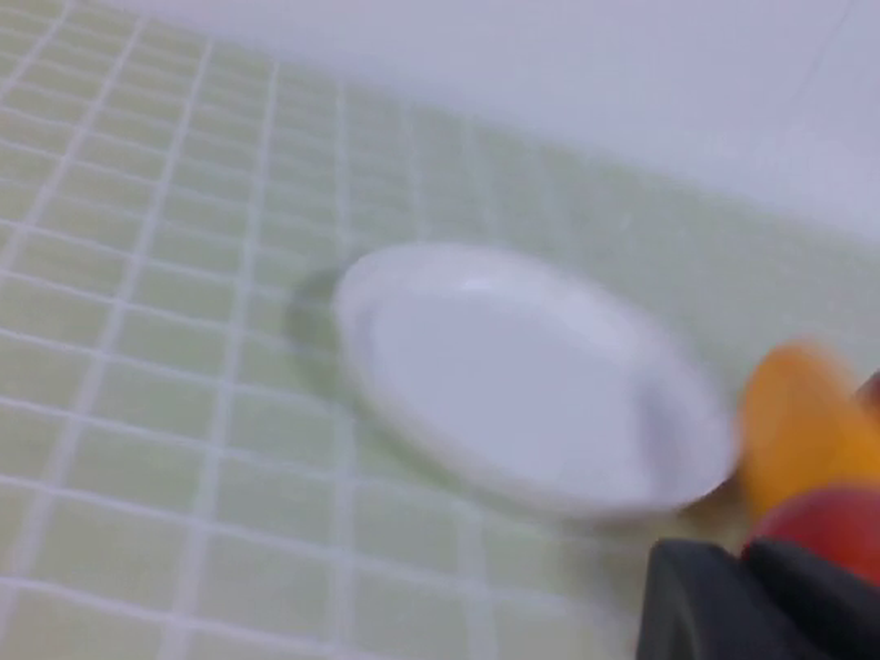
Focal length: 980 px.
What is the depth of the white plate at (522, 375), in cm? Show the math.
Physical span ≈ 18.0 cm
Opposite edges: (336, 290), (727, 474)
Span in pixels = sqrt((727 - 336)^2 + (474 - 290)^2) = 432 px
Depth = focal length * physical span / span in pixels = 980 * 18.0 / 432 = 40.8 cm
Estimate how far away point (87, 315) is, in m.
0.392
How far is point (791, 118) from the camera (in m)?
0.719
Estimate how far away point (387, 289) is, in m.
0.457
